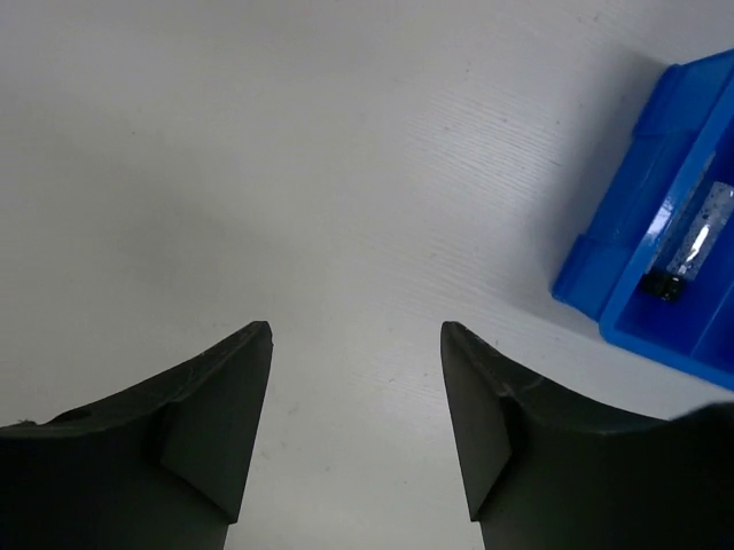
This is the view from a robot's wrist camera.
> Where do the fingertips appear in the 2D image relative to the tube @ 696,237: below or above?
Below
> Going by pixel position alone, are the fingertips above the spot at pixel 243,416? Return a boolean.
True
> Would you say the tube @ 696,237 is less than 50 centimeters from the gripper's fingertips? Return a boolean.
True
